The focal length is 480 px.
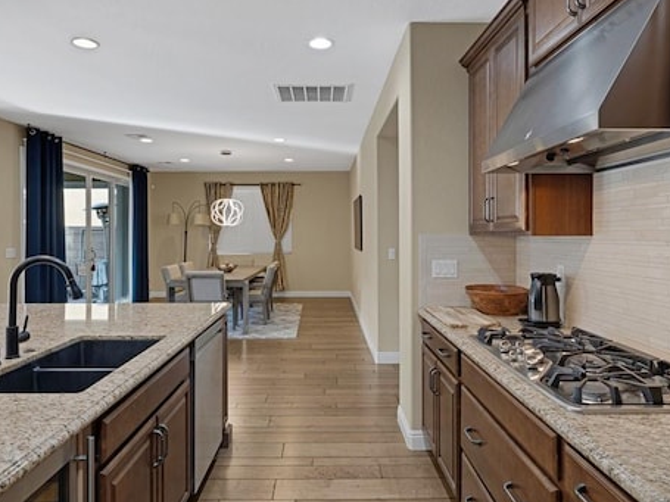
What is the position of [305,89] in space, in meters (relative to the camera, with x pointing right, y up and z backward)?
(-0.26, 1.44, -4.26)

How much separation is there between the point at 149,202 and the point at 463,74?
829 cm

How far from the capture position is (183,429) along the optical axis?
80.8 inches

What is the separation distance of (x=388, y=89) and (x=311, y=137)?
2.49 metres

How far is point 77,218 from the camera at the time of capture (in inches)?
290

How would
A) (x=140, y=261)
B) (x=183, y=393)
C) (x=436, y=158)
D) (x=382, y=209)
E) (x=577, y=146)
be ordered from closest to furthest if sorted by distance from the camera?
1. (x=577, y=146)
2. (x=183, y=393)
3. (x=436, y=158)
4. (x=382, y=209)
5. (x=140, y=261)

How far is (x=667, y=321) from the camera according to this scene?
1.75 metres

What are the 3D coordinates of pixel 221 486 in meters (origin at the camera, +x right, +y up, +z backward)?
(-0.60, -1.24, -2.57)

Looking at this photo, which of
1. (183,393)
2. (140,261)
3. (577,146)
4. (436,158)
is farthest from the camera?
(140,261)

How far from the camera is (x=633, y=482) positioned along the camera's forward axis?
3.11 ft

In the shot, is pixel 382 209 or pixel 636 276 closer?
pixel 636 276

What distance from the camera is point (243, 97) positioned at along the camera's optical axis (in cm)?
450

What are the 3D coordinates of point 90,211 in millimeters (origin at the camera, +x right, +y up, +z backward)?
(-3906, 638, -7635)

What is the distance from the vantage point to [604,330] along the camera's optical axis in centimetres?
214

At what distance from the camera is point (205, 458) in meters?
2.45

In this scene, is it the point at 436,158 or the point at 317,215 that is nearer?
the point at 436,158

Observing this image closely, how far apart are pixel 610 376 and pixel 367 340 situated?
4467mm

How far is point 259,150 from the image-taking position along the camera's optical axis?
7.38 meters

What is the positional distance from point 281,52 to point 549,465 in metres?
3.02

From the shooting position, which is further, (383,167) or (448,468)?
(383,167)

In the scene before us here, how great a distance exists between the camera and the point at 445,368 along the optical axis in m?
2.37

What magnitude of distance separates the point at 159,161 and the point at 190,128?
301 cm

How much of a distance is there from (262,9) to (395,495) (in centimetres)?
273
